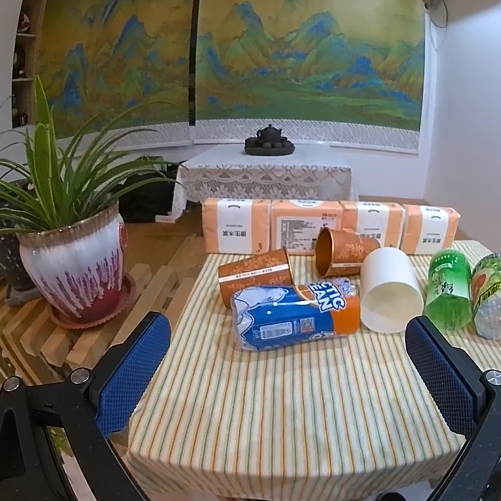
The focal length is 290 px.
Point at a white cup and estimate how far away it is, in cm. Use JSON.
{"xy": [390, 293], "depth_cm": 29.1}
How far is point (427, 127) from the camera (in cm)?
171.1
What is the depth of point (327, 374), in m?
0.259
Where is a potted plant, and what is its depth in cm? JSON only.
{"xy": [75, 271], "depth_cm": 25.7}
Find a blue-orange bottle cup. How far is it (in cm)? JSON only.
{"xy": [294, 316], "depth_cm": 26.5}
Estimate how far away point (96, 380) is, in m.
0.061
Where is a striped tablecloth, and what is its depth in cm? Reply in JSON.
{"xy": [287, 402], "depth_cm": 22.7}
